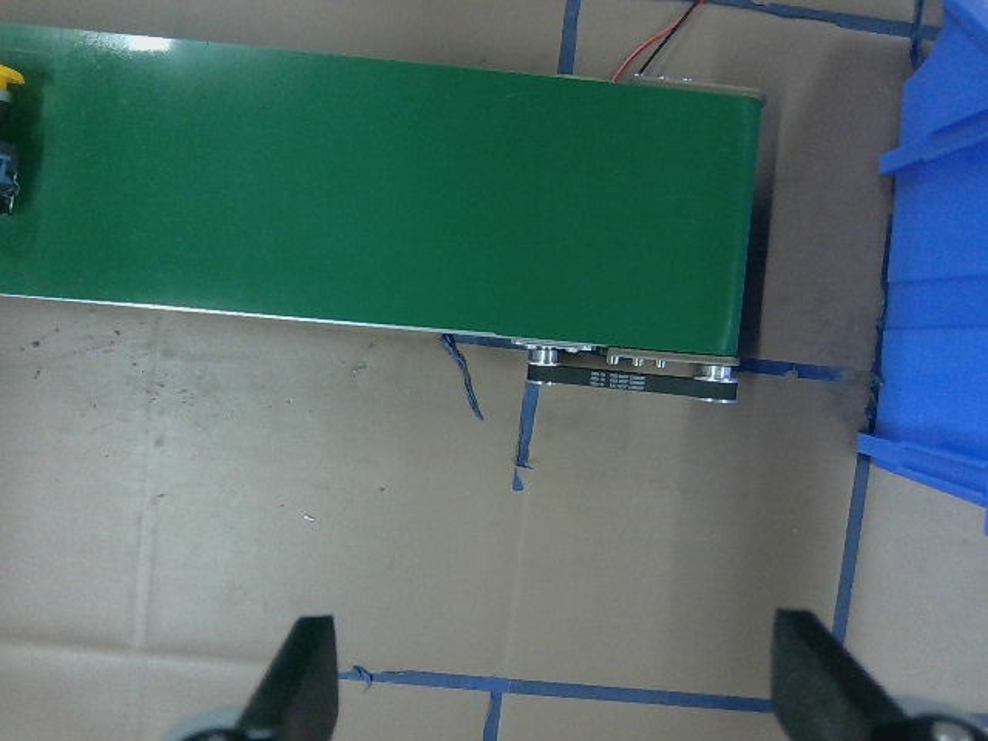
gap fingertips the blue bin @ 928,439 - 37 cm
